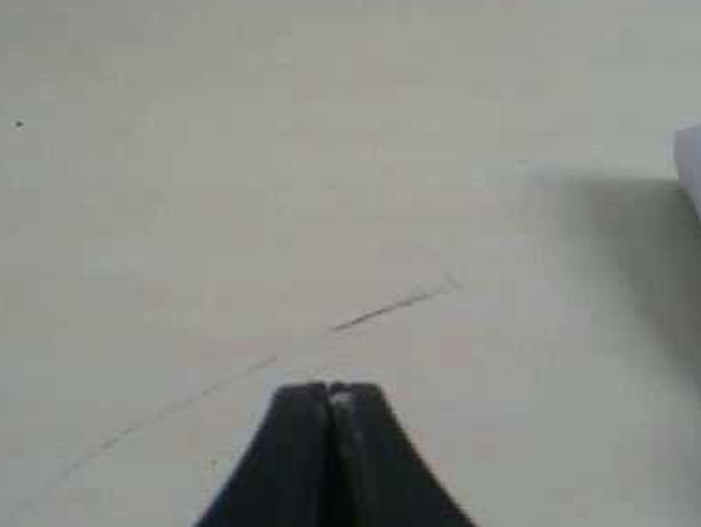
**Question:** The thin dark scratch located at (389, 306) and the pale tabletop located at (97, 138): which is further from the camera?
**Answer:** The pale tabletop.

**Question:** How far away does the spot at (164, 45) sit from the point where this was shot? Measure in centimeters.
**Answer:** Around 58.9 centimeters.

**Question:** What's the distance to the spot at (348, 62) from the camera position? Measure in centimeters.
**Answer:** Around 57.5 centimeters.

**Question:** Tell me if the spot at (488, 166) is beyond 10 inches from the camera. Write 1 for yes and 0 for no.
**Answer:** 1

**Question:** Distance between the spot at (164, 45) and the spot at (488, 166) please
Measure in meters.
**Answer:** Around 0.240 meters.

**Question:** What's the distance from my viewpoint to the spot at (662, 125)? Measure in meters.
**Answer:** Around 0.516 meters.

